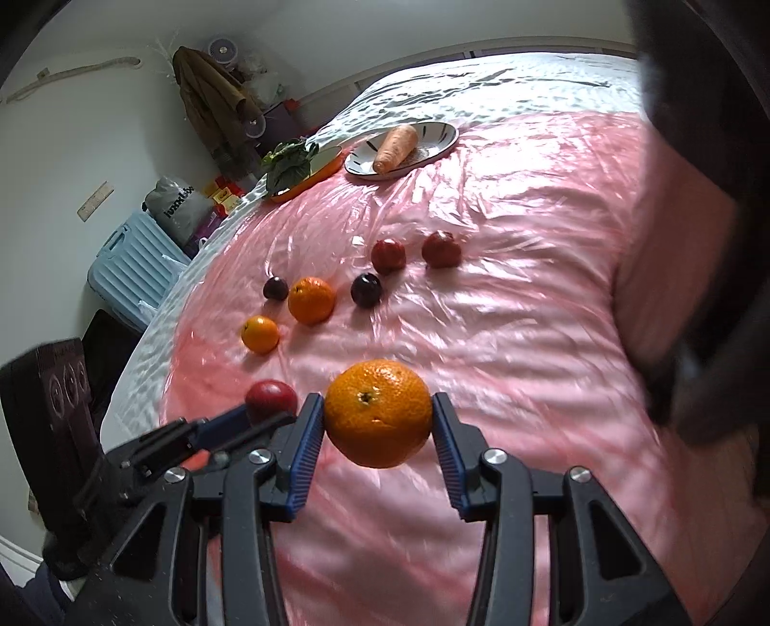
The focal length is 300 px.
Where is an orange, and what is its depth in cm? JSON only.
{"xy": [378, 409], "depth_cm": 10.1}
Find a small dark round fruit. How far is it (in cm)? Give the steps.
Pixel: (367, 288)
Edge pixels: (360, 275), (373, 306)
Size in the image = sqrt((373 - 360)**2 + (306 - 275)**2) = 34 px
Real size ~ 2.9 cm
Distance = focal length * real size / size in the image = 300 * 2.9 / 34 = 25.6 cm
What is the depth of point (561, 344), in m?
0.167
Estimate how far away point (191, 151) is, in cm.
136.7
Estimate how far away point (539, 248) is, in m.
0.208
